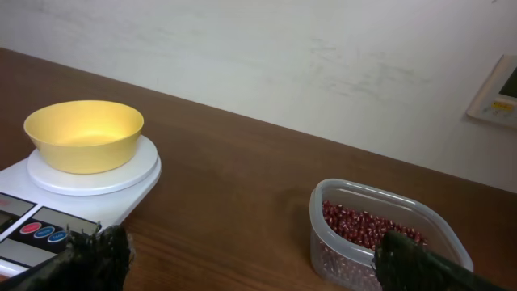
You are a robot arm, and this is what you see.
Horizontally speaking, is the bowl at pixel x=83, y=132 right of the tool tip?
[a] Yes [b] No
[b]
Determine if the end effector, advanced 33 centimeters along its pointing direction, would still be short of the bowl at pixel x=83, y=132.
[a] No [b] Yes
[a]
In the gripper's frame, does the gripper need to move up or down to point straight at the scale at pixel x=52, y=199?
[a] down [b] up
[a]
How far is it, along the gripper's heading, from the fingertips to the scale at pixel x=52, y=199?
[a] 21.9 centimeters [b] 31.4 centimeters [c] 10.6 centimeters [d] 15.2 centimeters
[d]
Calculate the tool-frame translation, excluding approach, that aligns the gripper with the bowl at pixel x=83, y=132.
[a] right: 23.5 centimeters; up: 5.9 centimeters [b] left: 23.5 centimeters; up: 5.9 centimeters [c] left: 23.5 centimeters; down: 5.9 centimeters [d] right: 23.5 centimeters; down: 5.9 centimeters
[c]
